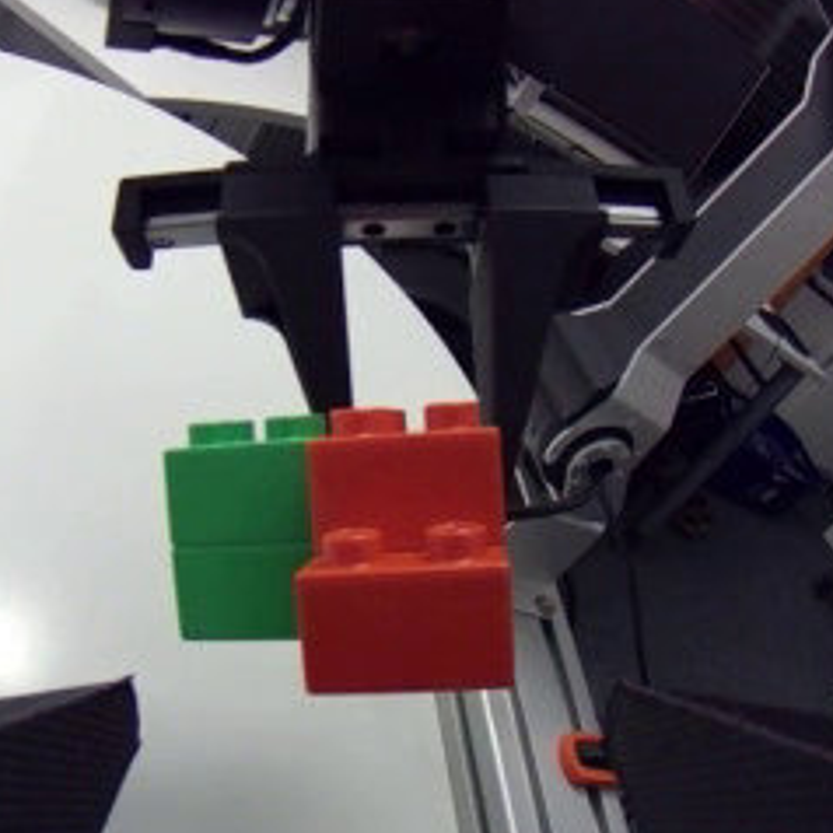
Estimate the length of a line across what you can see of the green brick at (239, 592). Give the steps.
Real size ≈ 1.8 cm
Endpoints: (239, 547), (239, 638)
Apparent size = 638 - 547 = 91 px
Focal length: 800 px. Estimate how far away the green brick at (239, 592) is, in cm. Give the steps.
Depth = focal length · real size / apparent size = 800 · 1.8 / 91 = 15.8 cm
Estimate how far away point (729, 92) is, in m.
1.616
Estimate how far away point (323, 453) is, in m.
0.128
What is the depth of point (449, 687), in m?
0.116
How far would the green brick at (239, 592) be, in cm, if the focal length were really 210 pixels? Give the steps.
Depth = focal length · real size / apparent size = 210 · 1.8 / 91 = 4.2 cm
